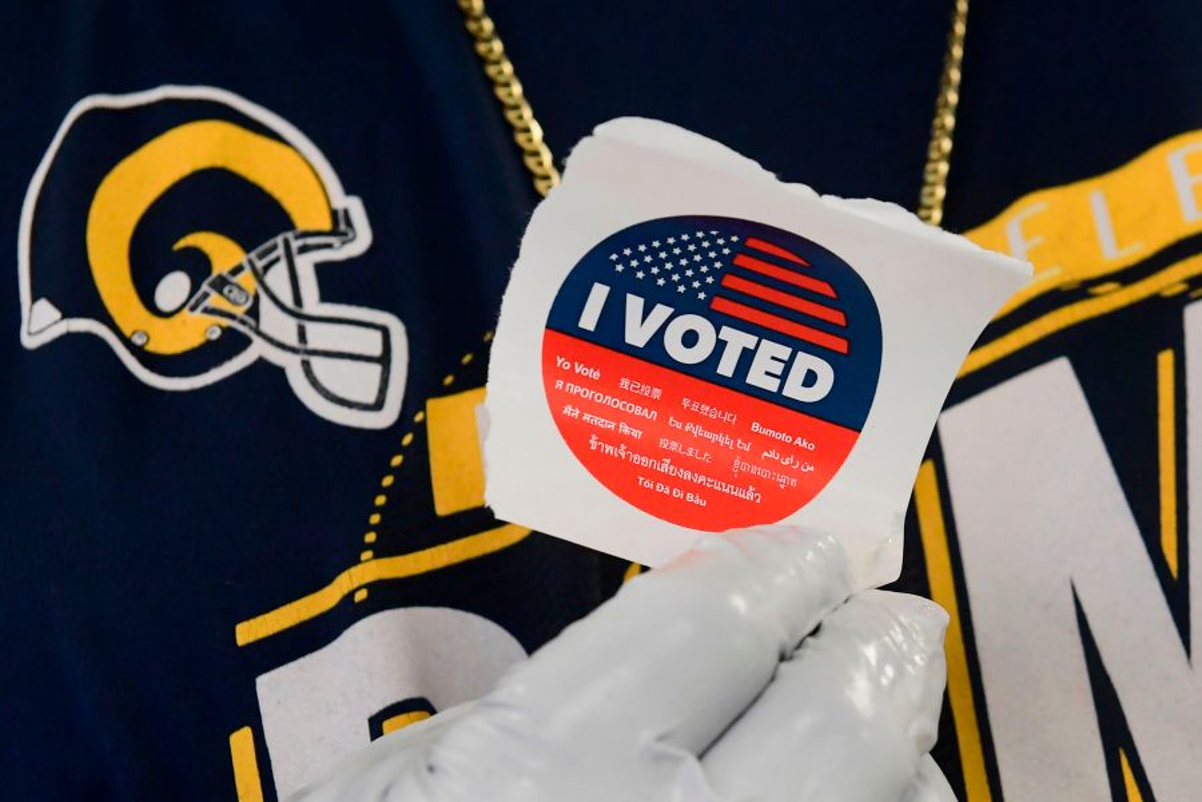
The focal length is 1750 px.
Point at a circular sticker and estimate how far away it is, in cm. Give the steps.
Location: (711, 369)
Endpoints: (542, 353), (874, 382)
Apparent span = sqrt((874 - 542)^2 + (382 - 353)^2) = 333 px
True span ≈ 5.0 cm
Distance from the camera = focal length * true span / apparent span = 1750 * 5.0 / 333 = 26.3 cm
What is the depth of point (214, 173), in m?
0.289
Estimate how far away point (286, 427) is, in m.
0.283
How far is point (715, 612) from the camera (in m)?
0.246
